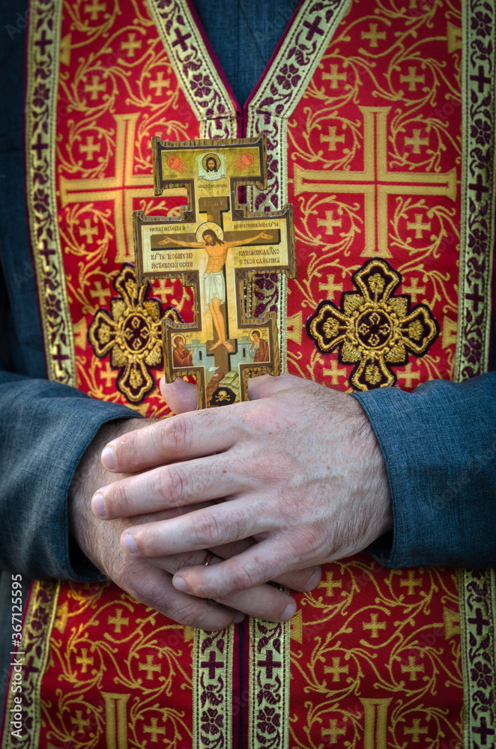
Checking the embroidered flower medallion at column 131, row 335 against the orthodox crucifix, the one with less depth is the orthodox crucifix.
In the real world, the longest dimension of the embroidered flower medallion at column 131, row 335 is about ten centimetres.
The embroidered flower medallion at column 131, row 335 has a width of six centimetres.
Measured across, the orthodox crucifix comes to nine centimetres.
The segment joining the embroidered flower medallion at column 131, row 335 and the orthodox crucifix at column 216, row 262 has a length of ten centimetres.
